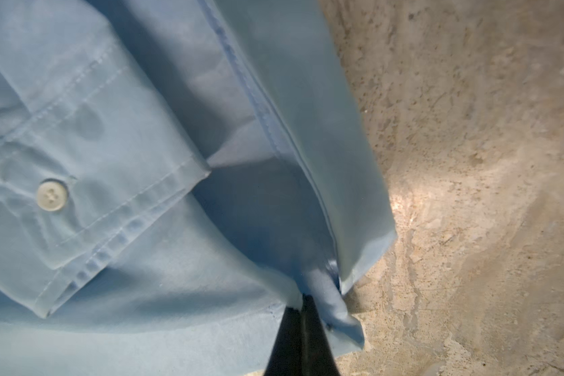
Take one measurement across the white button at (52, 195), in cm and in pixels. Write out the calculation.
True span ~ 1.2 cm
Edges: (52, 180), (52, 211)
Apparent span = 211 - 180 = 31 px
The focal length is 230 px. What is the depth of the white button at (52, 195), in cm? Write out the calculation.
Distance from the camera = focal length * true span / apparent span = 230 * 1.2 / 31 = 8.9 cm
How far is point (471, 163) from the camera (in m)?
0.10
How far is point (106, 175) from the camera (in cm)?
8.7
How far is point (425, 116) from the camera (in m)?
0.10
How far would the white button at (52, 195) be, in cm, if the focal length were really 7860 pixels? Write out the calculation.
Distance from the camera = focal length * true span / apparent span = 7860 * 1.2 / 31 = 304.3 cm
